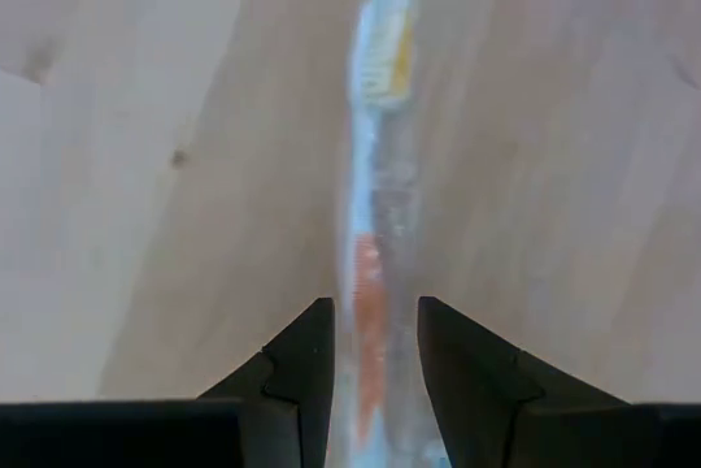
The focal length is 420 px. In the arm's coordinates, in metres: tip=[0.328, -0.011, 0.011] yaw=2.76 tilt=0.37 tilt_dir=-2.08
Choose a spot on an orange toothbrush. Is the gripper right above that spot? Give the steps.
Orange toothbrush: pixel (369, 224)
Where the gripper would land: (365, 302)
Error right in the picture ≈ 0.001 m
Error up in the picture ≈ 0.023 m
Picture right, in the arm's axes = (cos(yaw), sin(yaw)) = (cos(2.76), sin(2.76)) = (-0.928, 0.372)
Picture up, in the arm's axes = (-sin(yaw), cos(yaw)) = (-0.372, -0.928)
Move = error right · picture right + error up · picture up = 0.001 · (-0.928, 0.372) + 0.023 · (-0.372, -0.928) = (-0.009, -0.021) m
New position = tip + move = (0.328, -0.011) + (-0.009, -0.021) = (0.319, -0.032) m
Distance to move = √((-0.009)² + (-0.021)²) = 0.023 m
Lined up (within 0.02 m)? 0.023 ≥ 0.02, so no
